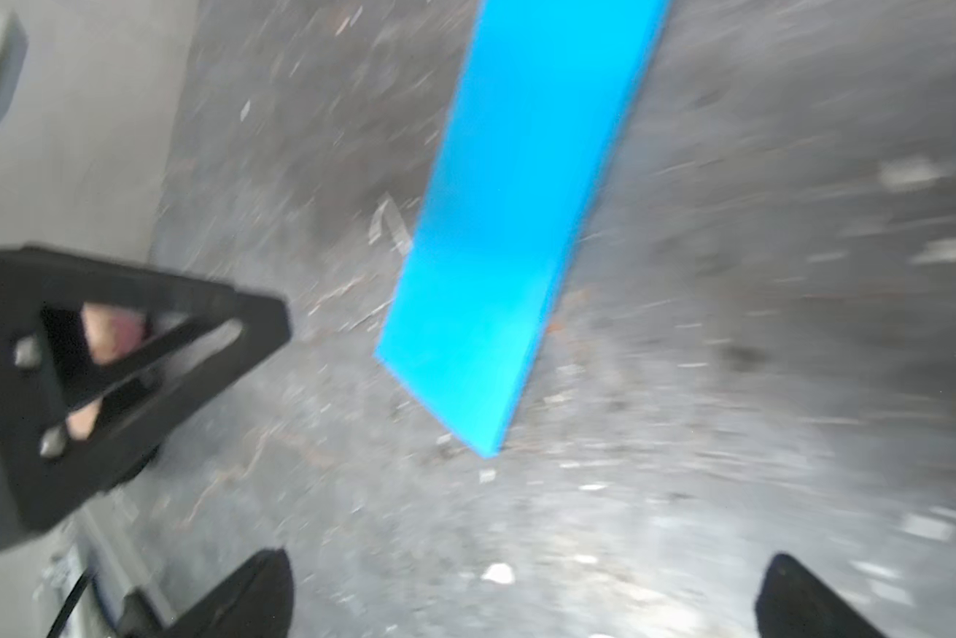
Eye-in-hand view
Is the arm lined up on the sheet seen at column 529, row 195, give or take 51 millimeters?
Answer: yes
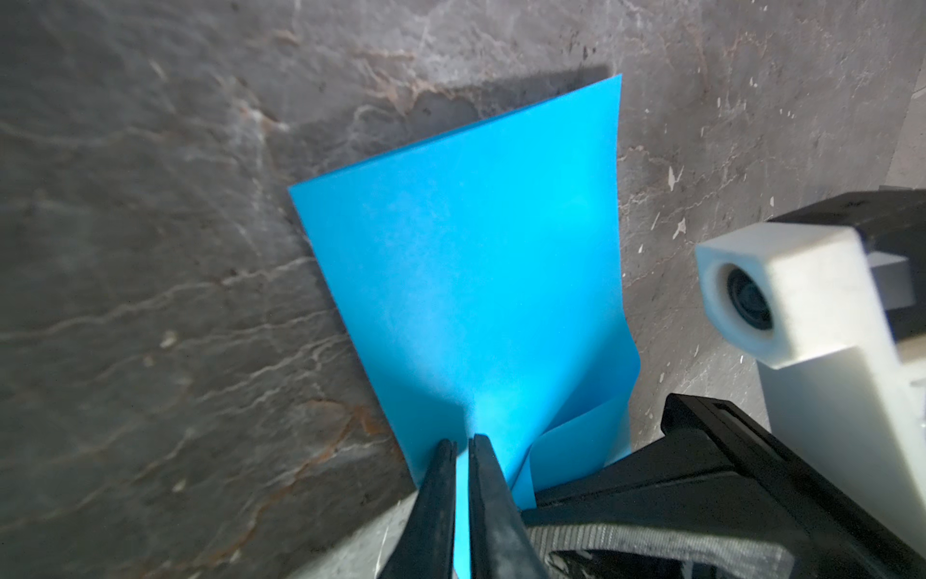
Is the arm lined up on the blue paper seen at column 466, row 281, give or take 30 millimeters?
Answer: no
